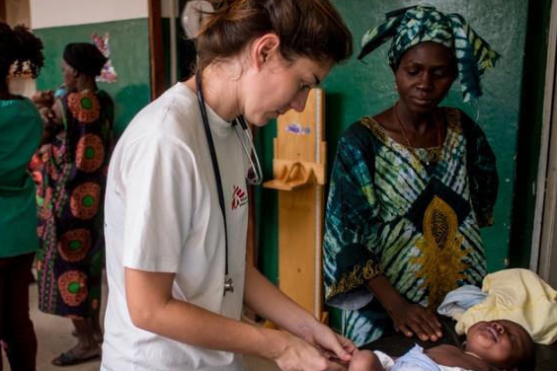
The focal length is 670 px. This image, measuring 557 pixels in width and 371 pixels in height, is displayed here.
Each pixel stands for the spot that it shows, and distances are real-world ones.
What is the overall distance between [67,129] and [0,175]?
2.96 feet

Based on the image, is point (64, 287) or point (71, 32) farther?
point (71, 32)

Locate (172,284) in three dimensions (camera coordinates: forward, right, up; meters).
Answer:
(1.27, -0.20, -0.19)

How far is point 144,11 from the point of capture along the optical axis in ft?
15.2

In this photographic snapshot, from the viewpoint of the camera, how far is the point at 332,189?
2.07 m

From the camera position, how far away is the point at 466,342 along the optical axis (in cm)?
173

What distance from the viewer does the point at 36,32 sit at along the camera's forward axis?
5.76 metres

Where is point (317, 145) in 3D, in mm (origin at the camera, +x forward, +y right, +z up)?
(3671, 205, 213)

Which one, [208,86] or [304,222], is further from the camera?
[304,222]

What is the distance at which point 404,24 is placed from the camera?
6.96ft

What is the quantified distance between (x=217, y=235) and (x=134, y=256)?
0.20 meters

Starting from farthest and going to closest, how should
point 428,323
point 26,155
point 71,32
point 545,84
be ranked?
1. point 71,32
2. point 545,84
3. point 26,155
4. point 428,323

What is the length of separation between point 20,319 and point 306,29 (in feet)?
6.76

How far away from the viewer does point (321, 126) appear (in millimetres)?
3648

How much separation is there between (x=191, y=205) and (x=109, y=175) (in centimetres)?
22

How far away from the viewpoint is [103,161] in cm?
347

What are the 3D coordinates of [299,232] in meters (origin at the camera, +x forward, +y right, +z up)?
(3.85, 0.12, -0.27)

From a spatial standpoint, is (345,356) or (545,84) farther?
(545,84)

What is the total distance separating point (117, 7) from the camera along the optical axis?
486 cm

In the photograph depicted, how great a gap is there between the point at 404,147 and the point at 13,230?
1505mm

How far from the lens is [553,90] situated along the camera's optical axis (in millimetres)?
3092

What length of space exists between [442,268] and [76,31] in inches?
160

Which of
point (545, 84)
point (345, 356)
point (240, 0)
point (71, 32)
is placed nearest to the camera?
point (240, 0)
